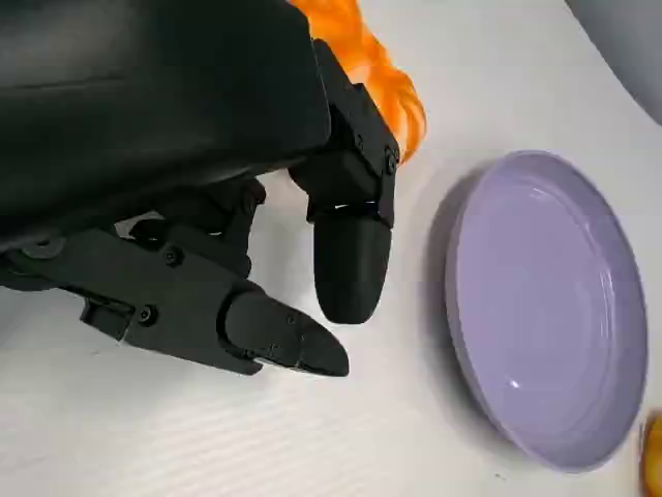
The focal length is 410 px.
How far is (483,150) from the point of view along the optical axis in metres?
0.274

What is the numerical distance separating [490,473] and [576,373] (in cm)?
10.1

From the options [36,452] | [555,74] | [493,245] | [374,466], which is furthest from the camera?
[555,74]

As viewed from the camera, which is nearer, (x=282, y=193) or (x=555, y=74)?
(x=282, y=193)

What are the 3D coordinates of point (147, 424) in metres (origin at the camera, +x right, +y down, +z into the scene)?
(-0.073, 0.068, 0.157)

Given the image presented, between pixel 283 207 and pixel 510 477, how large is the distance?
20.8cm

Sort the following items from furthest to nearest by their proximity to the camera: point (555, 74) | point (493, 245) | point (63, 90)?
point (555, 74) > point (493, 245) > point (63, 90)

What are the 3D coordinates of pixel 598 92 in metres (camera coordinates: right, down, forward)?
(0.235, -0.142, 0.362)

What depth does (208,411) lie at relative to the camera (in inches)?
6.62

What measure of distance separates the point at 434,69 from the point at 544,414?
23.2 cm

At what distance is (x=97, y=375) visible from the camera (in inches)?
5.98

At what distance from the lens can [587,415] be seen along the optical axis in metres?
0.269

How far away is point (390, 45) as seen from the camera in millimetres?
249

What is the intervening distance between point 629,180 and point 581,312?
0.158 metres

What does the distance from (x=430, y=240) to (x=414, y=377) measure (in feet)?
0.256

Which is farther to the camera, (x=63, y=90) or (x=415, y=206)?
(x=415, y=206)

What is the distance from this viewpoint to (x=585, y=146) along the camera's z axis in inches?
13.30

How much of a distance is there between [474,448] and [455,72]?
23.8cm

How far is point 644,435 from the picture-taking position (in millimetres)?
316

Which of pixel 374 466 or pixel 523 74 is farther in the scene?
pixel 523 74

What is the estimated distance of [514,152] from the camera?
0.851ft

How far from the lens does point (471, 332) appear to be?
0.241m

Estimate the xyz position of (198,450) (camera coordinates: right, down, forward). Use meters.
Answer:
(-0.056, 0.082, 0.164)
